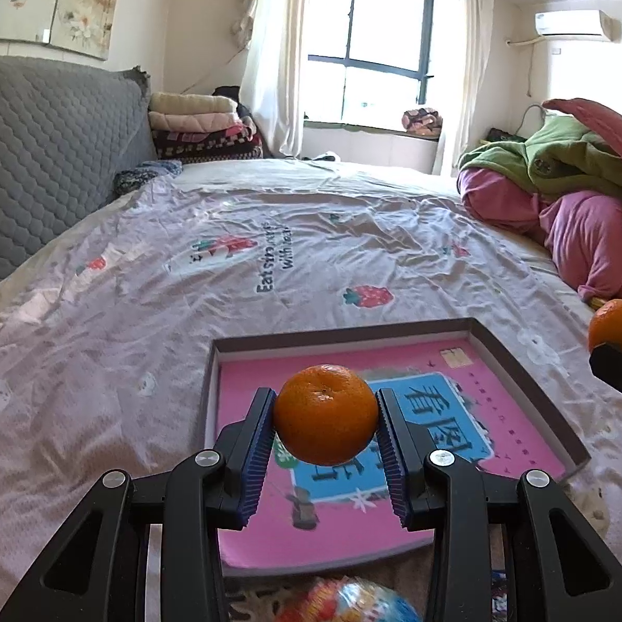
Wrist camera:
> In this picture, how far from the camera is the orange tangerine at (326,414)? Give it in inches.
4.0 in from the camera.
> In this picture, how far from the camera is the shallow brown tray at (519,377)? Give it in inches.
11.4 in from the camera.
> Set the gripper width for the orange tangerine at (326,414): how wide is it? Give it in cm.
3.8 cm wide.
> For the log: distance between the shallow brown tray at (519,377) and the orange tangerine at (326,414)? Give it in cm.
About 27.8 cm.
